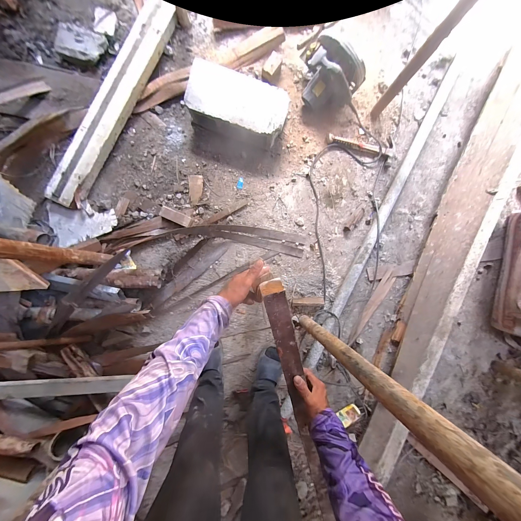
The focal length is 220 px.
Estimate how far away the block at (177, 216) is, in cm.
93.4
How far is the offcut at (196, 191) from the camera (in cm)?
97.0
